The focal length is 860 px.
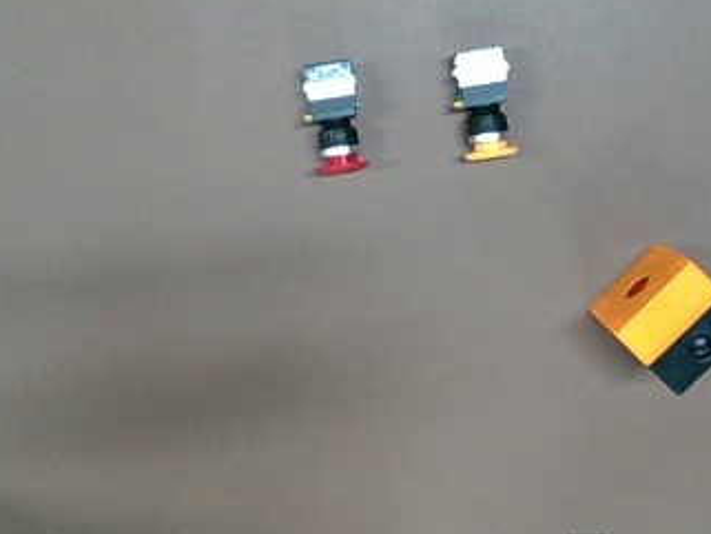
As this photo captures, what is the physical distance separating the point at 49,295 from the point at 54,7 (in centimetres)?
21.2

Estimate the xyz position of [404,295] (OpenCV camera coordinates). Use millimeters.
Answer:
(37, 21, 649)

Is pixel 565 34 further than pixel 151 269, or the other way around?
pixel 151 269

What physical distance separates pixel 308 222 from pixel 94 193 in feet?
0.528

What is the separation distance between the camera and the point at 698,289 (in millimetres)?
569

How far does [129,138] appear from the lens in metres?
0.629

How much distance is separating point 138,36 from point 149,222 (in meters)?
0.135

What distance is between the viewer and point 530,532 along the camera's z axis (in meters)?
0.686

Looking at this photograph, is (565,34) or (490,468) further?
(490,468)

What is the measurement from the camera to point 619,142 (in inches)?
24.53

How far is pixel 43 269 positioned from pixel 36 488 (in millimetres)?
177

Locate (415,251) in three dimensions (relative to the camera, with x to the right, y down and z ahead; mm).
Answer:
(45, -12, 642)

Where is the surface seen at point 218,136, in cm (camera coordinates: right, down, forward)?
(-10.0, -9.6, 62.8)

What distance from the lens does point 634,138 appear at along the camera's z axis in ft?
2.041

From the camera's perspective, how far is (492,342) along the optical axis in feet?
2.149

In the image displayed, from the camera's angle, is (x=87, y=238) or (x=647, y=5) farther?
(x=87, y=238)

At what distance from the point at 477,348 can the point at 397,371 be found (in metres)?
0.063

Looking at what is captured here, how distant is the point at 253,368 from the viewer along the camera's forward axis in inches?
26.06

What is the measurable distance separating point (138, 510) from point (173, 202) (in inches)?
9.77

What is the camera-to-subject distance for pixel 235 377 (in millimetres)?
664

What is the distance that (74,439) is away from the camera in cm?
67.5
